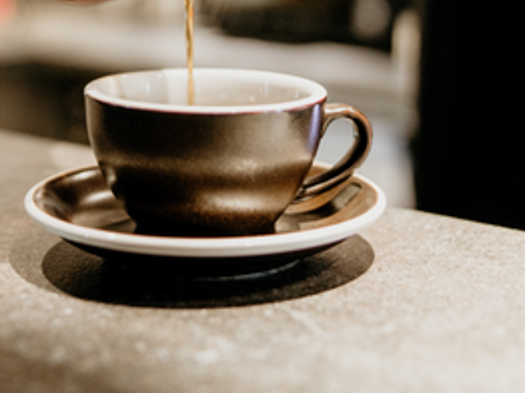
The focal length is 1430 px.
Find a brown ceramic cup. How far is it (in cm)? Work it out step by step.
Position in the image: (215, 147)
Edges: (91, 143), (367, 149)
Apparent size = √((367 - 91)² + (149 - 143)²) = 276 px
Real size ≈ 10.4 cm
Distance = focal length · real size / apparent size = 1430 · 10.4 / 276 = 53.9 cm
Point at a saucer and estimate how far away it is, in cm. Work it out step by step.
Position in the image: (195, 255)
Edges: (27, 211), (367, 227)
Apparent size = √((367 - 27)² + (227 - 211)²) = 340 px
Real size ≈ 12.6 cm
Distance = focal length · real size / apparent size = 1430 · 12.6 / 340 = 53.0 cm
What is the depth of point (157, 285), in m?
0.532
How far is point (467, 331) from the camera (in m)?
0.494
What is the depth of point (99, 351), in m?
0.479
